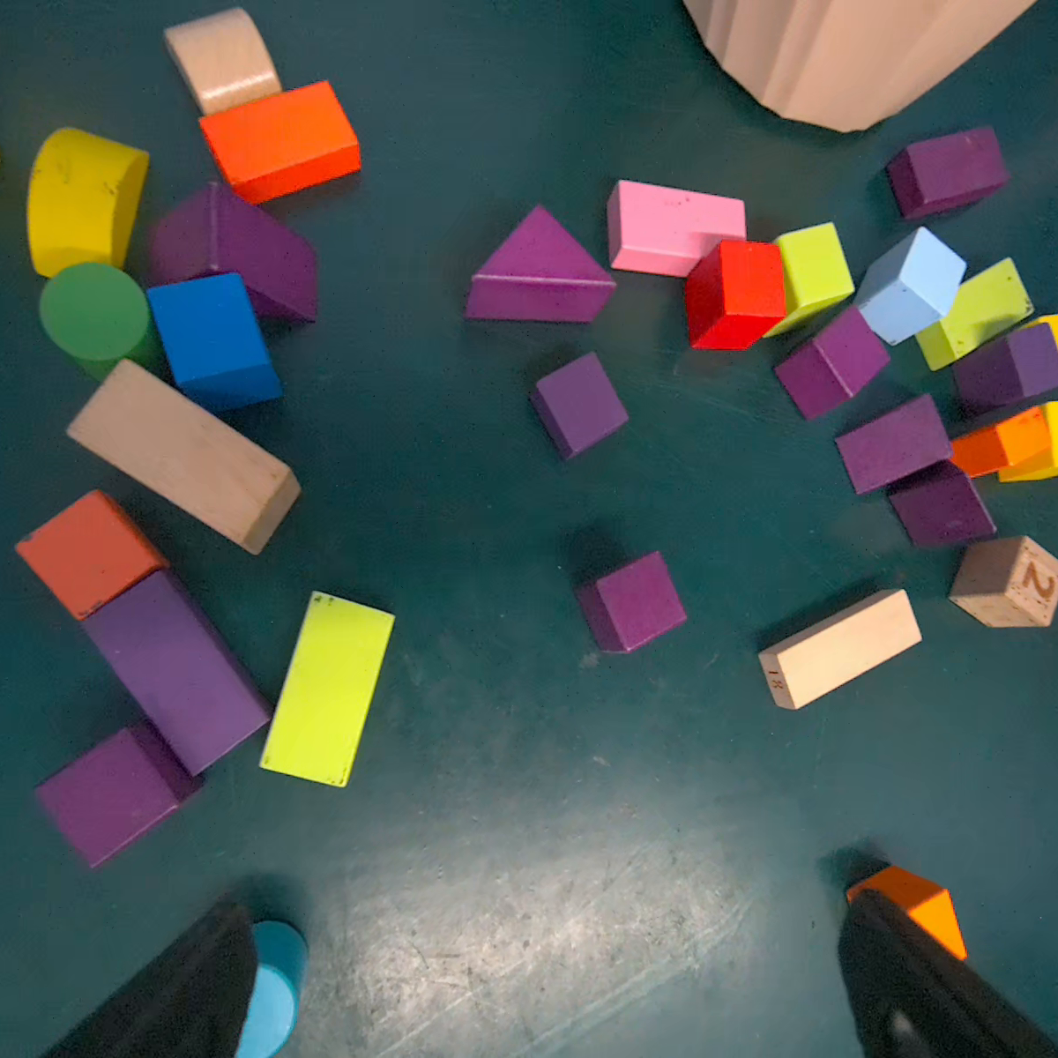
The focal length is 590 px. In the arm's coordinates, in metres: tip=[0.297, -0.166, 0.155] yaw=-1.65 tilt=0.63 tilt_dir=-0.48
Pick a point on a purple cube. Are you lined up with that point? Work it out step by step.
Purple cube: pixel (634, 607)
Spot straight below the gripper: (443, 752)
Gap right in the image ≈ 0.067 m
Gap up in the image ≈ 0.051 m
Image right, in the arm's axes = (cos(yaw), sin(yaw)) = (cos(-1.65), sin(-1.65)) = (-0.079, -0.997)
Image up, in the arm's axes = (-sin(yaw), cos(yaw)) = (0.997, -0.079)
Move = gap right × image right + gap up × image up = 0.067 × (-0.079, -0.997) + 0.051 × (0.997, -0.079) = (0.046, -0.071) m
New position = tip + move = (0.297, -0.166) + (0.046, -0.071) = (0.343, -0.237) m
Length of the move = √(0.046² + (-0.071)²) = 0.085 m
Lined up (within 0.02 m)? 0.085 ≥ 0.02, so no
